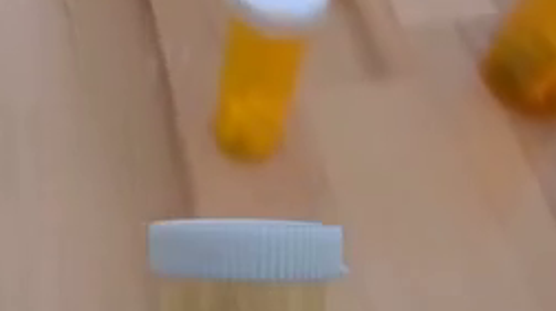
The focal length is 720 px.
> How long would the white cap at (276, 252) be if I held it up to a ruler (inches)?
Looks like 1.0 in.
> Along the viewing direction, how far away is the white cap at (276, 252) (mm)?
I'd estimate 85 mm.
